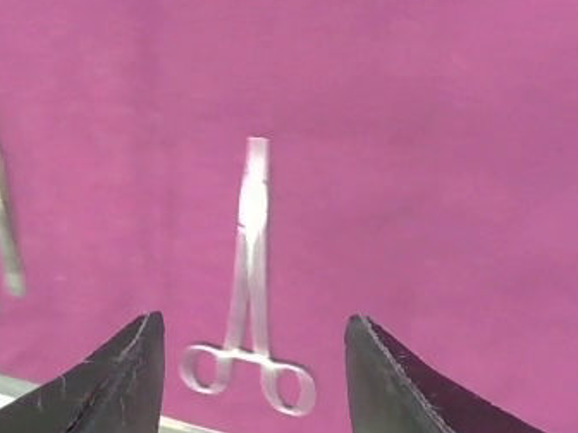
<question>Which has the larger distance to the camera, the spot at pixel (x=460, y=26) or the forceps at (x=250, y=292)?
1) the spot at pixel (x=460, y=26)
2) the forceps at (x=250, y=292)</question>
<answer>2)</answer>
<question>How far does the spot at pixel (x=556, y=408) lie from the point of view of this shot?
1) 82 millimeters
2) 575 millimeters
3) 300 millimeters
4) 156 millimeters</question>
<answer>3)</answer>
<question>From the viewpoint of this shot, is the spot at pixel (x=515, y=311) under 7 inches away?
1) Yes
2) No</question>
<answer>2)</answer>
